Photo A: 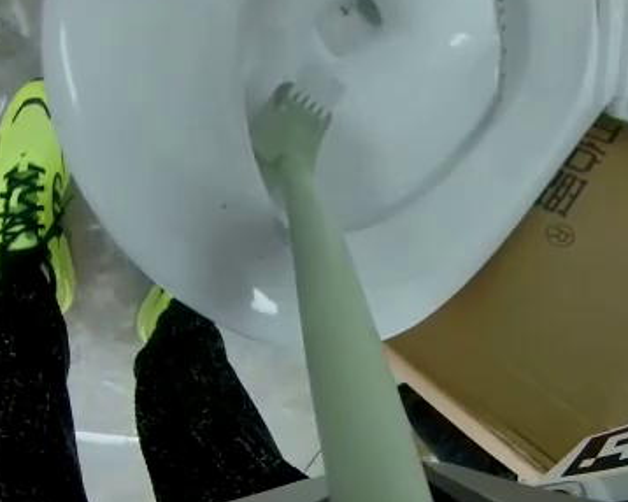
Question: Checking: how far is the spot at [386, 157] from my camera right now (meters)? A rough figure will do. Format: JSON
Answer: {"result_m": 0.30}

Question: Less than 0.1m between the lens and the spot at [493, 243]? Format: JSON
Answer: {"result": false}

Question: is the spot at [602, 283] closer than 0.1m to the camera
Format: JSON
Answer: {"result": false}

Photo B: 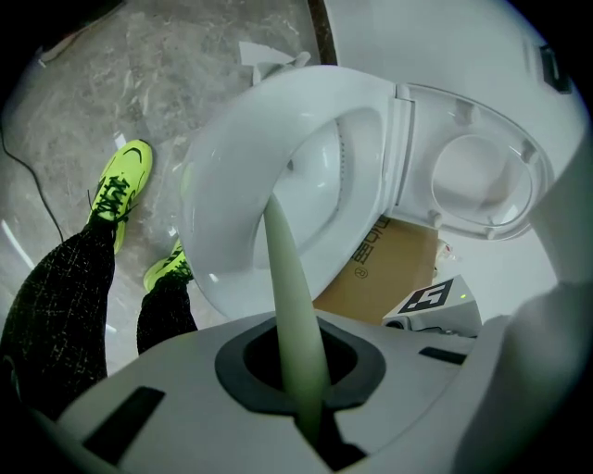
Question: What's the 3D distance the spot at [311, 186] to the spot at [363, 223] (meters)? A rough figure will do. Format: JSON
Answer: {"result_m": 0.20}

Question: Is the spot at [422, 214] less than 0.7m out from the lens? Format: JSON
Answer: {"result": true}

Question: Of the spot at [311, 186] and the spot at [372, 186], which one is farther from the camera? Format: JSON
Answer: {"result": "spot at [311, 186]"}

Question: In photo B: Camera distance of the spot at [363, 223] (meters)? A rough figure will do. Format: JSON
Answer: {"result_m": 0.36}

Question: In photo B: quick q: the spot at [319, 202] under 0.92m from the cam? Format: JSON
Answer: {"result": true}

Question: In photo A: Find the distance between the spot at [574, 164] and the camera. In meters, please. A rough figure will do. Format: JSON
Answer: {"result_m": 0.27}

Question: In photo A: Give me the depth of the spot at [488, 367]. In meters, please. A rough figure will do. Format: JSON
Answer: {"result_m": 0.21}

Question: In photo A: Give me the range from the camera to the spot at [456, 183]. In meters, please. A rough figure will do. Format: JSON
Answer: {"result_m": 0.25}

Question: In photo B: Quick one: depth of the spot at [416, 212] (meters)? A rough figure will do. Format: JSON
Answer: {"result_m": 0.38}

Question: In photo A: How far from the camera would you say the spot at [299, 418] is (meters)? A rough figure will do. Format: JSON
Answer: {"result_m": 0.88}

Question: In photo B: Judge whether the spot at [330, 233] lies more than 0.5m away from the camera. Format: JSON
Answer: {"result": false}

